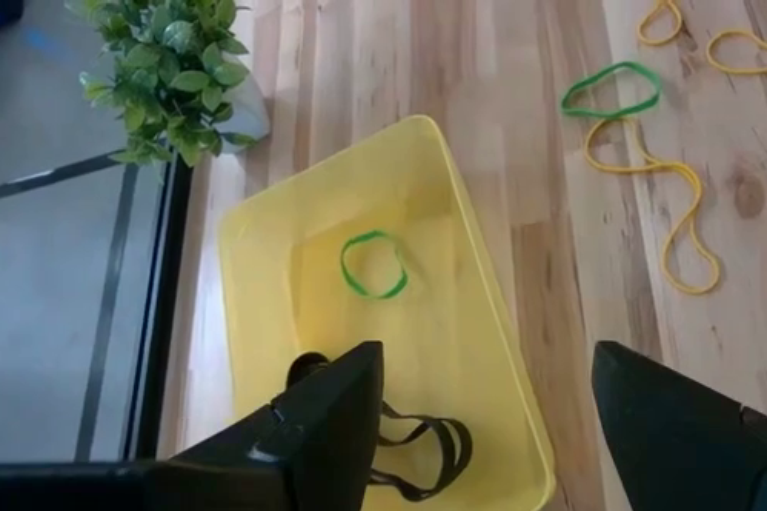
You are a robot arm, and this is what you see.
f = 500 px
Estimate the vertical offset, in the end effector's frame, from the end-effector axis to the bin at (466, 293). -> Down: 7.5 cm.
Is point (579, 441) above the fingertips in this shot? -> No.
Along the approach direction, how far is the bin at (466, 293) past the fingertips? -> About 23.9 cm.
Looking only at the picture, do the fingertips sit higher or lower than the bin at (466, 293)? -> Lower.
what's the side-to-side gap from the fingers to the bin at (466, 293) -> Left: 0.2 cm.
